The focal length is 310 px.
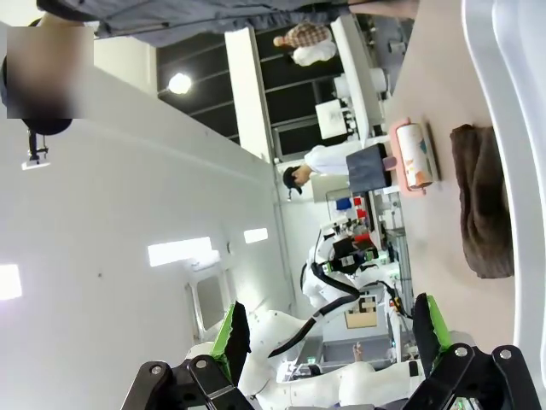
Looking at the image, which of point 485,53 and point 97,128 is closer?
point 485,53

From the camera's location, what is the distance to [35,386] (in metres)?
1.103

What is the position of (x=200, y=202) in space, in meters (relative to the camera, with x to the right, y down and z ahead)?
(-0.715, -0.134, 3.243)

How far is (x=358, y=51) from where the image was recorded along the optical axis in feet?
5.471

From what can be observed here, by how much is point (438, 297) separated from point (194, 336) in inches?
99.23

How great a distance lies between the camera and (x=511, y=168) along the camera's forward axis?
0.629 feet

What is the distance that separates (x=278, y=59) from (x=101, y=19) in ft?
20.188

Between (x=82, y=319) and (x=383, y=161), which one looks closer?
(x=383, y=161)

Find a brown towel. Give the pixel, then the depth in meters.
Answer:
(485, 200), 0.264 meters

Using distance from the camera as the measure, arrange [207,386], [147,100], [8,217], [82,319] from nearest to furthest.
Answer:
[207,386] → [8,217] → [82,319] → [147,100]

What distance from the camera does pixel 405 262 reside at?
210.1 cm

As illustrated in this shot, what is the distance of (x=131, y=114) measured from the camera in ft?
7.603

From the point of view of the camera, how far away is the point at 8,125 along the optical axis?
4.005ft

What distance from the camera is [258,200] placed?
4963mm

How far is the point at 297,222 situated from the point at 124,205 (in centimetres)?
405.6

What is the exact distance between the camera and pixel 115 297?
6.171 feet

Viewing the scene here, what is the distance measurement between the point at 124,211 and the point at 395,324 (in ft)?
7.240

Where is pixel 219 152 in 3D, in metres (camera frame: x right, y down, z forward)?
(-0.620, -0.791, 3.876)
